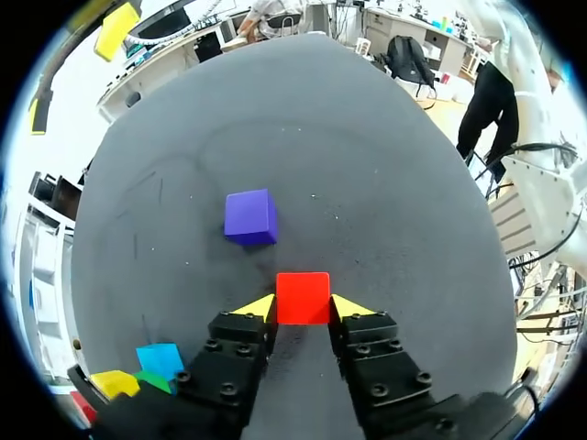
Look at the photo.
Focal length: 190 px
What is the distance between the camera and the worktop located at (367, 183)?
~15.8 centimetres
How far apart, point to point, are the purple cube located at (251, 216) and pixel (298, 171)?
~6.8 centimetres
I need to know which is nearer the camera, pixel (414, 90) or pixel (204, 181).
pixel (204, 181)
